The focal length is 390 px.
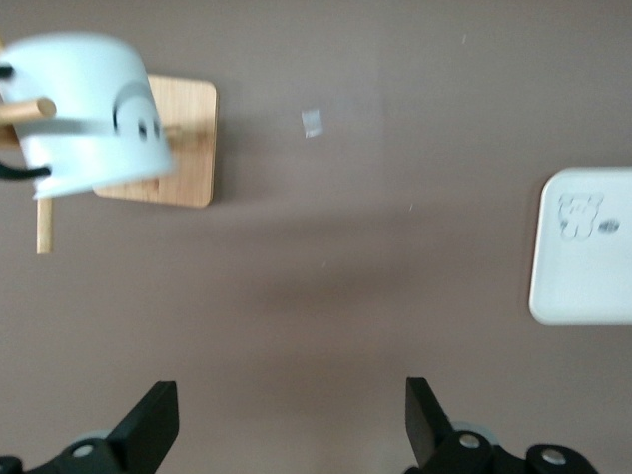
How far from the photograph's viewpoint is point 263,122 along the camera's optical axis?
1.660 ft

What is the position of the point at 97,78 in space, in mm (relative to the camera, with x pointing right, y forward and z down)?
(-131, 231, -95)

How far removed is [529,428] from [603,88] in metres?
0.505

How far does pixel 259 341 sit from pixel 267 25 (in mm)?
429

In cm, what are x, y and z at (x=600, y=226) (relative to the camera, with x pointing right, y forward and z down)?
(39.4, 52.9, -1.5)

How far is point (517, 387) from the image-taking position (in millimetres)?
582

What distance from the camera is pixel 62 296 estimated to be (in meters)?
0.561

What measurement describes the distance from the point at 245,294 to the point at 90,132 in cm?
35.6

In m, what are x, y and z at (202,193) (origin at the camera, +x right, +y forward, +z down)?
(-0.152, 0.518, -0.059)

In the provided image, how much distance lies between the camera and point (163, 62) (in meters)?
0.492

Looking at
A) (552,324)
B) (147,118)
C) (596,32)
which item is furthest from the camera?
(552,324)

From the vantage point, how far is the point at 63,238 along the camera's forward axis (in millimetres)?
543

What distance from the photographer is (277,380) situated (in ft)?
1.918

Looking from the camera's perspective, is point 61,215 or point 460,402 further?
point 460,402

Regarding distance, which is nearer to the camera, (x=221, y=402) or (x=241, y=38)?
(x=241, y=38)

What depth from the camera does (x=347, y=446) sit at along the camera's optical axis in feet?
1.994

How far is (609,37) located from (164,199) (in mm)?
604

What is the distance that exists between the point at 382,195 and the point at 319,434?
0.387 metres

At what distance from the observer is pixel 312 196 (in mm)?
525

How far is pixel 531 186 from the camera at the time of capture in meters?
0.519

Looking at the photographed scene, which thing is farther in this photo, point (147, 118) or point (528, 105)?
point (528, 105)

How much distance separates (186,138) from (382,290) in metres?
0.338

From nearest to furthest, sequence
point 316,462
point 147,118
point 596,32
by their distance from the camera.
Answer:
point 147,118 < point 596,32 < point 316,462
